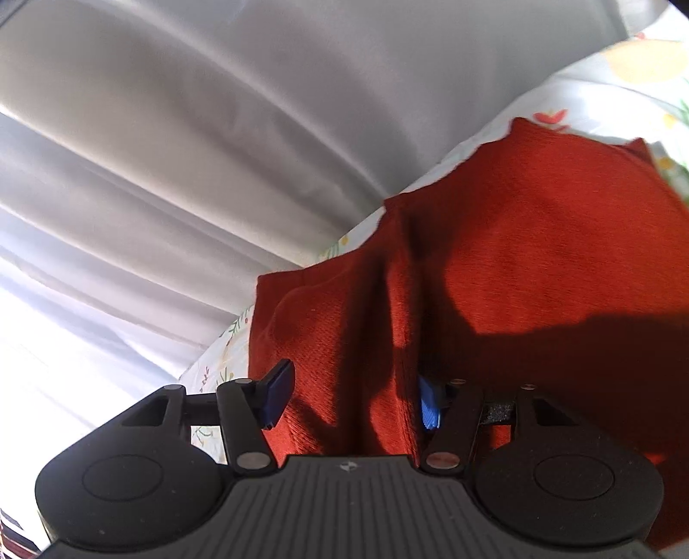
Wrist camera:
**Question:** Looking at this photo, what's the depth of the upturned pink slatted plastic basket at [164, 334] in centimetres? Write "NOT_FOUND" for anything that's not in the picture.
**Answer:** NOT_FOUND

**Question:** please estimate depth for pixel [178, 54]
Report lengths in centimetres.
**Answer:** 20.4 centimetres

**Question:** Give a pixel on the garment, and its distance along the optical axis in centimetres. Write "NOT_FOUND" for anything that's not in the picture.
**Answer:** [538, 258], 13.5 centimetres

